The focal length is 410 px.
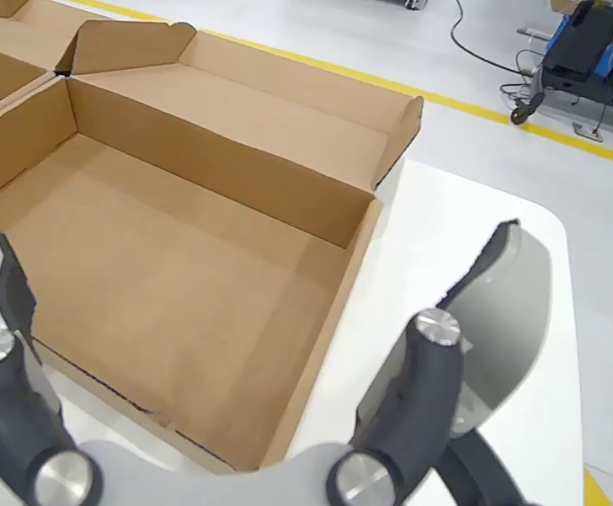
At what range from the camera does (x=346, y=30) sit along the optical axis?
2.276m

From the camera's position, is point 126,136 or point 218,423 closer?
point 218,423

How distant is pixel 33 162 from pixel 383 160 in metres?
0.349

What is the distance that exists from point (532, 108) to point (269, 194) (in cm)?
188.8

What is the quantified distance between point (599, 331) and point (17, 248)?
1.455m

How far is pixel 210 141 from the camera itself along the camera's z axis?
1.160 ft

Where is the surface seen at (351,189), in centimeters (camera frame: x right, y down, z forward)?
(3.4, -5.2, 34.0)

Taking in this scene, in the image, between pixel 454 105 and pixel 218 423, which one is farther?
pixel 454 105

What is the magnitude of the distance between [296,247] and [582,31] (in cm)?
219.0

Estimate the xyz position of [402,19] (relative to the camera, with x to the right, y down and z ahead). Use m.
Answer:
(0.607, -1.475, 2.525)

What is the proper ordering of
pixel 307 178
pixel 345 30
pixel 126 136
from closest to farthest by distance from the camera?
pixel 307 178, pixel 126 136, pixel 345 30

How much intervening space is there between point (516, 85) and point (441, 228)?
7.027ft

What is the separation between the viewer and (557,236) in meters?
0.461

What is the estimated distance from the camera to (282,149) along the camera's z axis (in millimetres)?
356

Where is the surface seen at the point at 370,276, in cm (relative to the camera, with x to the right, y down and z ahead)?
(5.3, 2.1, 37.8)

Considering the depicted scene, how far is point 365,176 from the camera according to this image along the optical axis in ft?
1.188

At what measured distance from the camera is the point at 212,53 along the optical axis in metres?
0.530

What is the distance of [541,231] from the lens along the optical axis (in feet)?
1.519

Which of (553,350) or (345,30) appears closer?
(553,350)

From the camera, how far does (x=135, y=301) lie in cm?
30.6

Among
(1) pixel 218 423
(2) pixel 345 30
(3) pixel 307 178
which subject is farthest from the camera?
(2) pixel 345 30

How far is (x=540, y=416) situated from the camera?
335 mm

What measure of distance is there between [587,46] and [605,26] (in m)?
0.102
